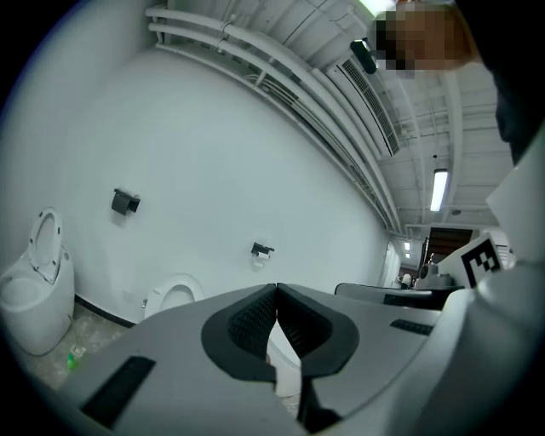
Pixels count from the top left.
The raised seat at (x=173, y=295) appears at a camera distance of 54 centimetres.
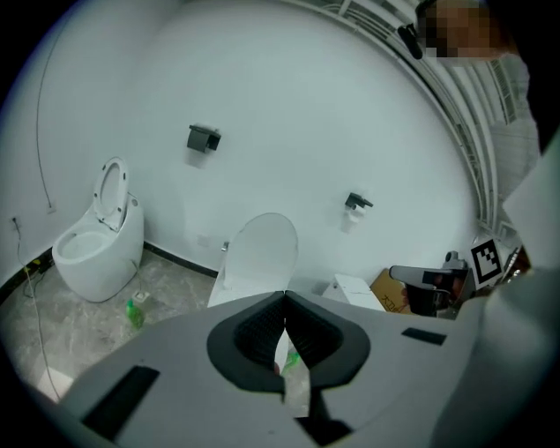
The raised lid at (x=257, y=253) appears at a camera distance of 64 centimetres.
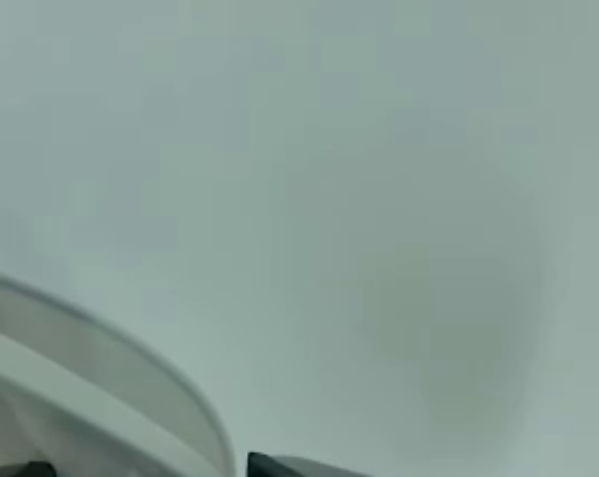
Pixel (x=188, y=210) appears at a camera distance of 40 centimetres.
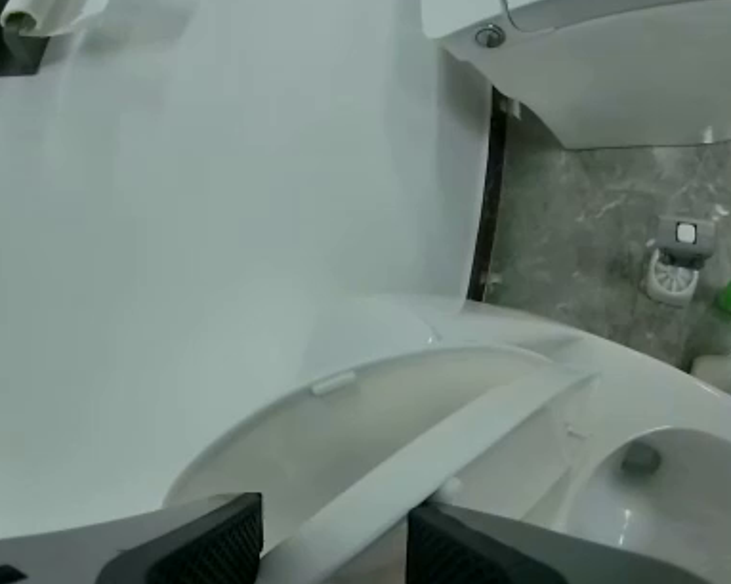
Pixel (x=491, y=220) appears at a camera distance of 80 centimetres.
